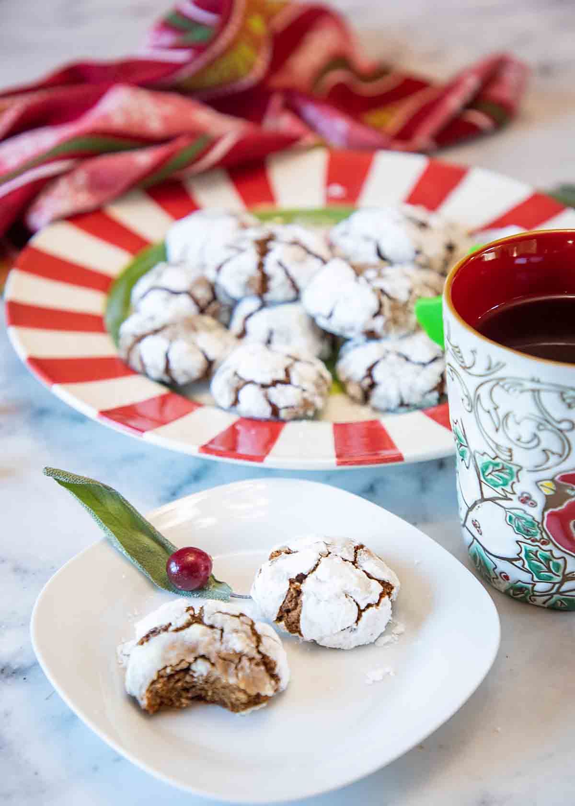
For my lab report, what is the width of the powdered sugar coated cookie at (327, 591) (millimetres)? Number only.
48
What is the distance between the camera and the crinkle cookie at (204, 657) (millimetres)? Number only.
435
Sanity check: how long is the crinkle cookie at (204, 657) really (millimetres)? Number only.
55
Okay, and how long is the green leaf garnish at (131, 532) (millimetres)? Number only.
82
